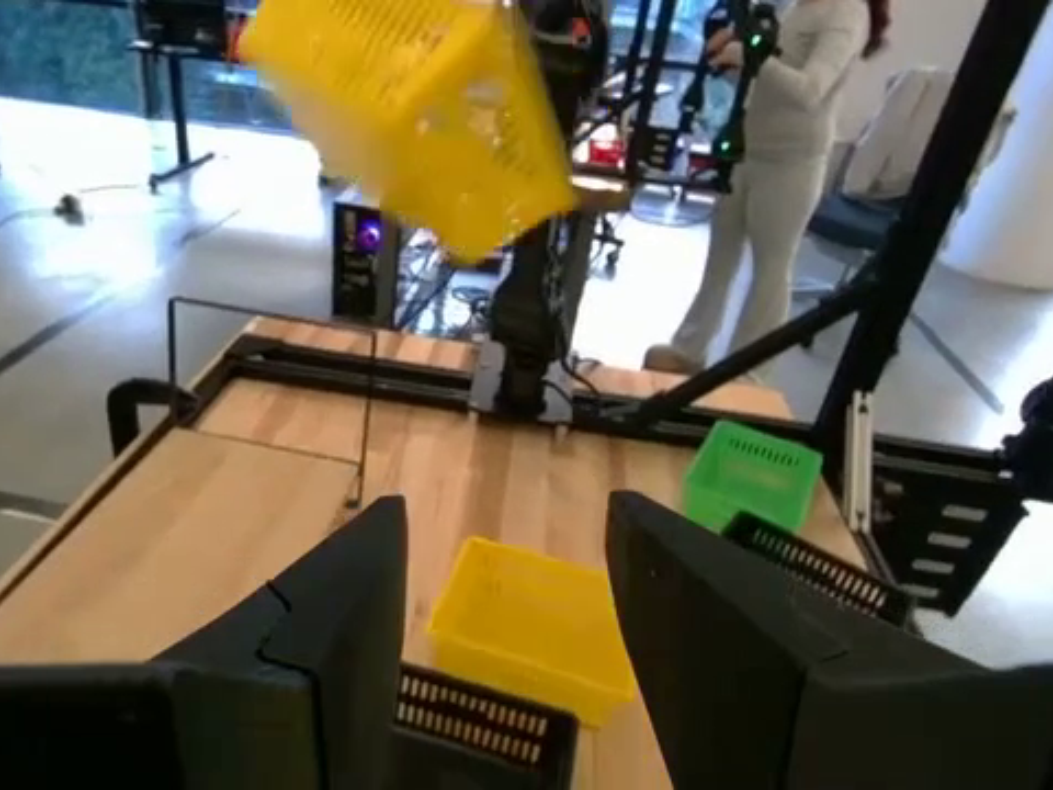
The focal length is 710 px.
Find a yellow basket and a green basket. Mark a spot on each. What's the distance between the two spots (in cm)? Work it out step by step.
Yellow basket: at (523, 628), depth ≈ 59.6 cm
Green basket: at (751, 475), depth ≈ 78.8 cm
Difference in the image plane ≈ 29.7 cm
Depth difference = 78.8 - 59.6 = 19.2 cm
Total distance = sqrt(difference in the image plane^2 + depth difference^2) = sqrt(29.7^2 + 19.2^2) = 35.4 cm
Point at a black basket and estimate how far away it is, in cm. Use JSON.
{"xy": [762, 534], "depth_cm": 66.5}
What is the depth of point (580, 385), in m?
0.95
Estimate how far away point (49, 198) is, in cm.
396.8
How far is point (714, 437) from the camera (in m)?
0.79
